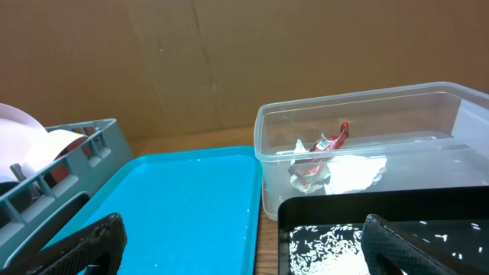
**How far away along the pointing direction is the black tray at [447, 203] from the gripper fingertips? (Unit: millimetres)**
150

**which way to nudge the arm for the black tray at [447, 203], left or right**
right

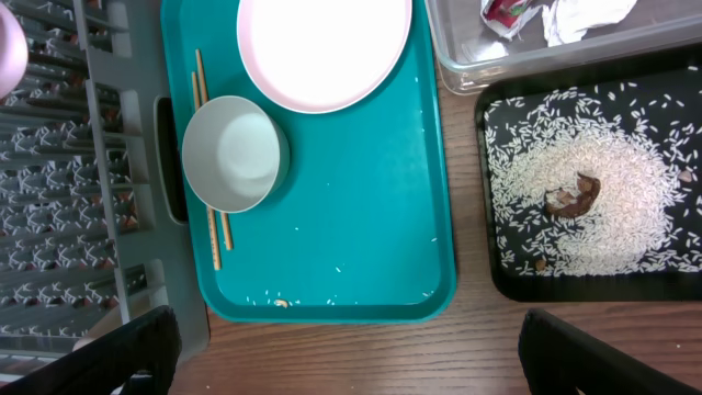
**How far away along the pointing direction is the black tray at [656, 67] from the gripper fingertips? (Unit: millimetres)**
229

**which way to nudge the arm for the black tray at [656, 67], left or right**
right

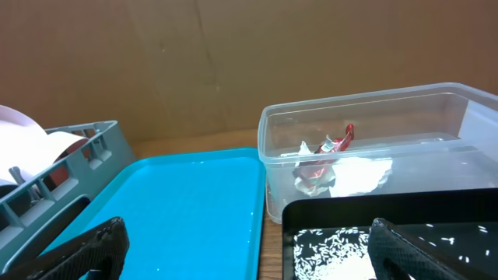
**How far away along the pointing direction is the black tray at [455, 206] from the gripper fingertips? (Unit: millimetres)**
151

**which way to nudge the arm for the black tray at [455, 206], left or right**
right

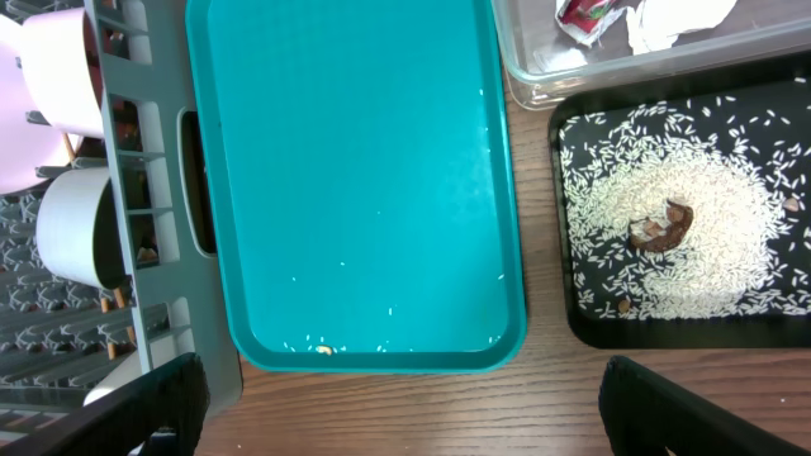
**How far away along the pointing direction is the black tray at [773, 329] from the gripper fingertips? (Unit: millimetres)**
166

**which way to nudge the arm for the black tray at [773, 329], left or right**
right

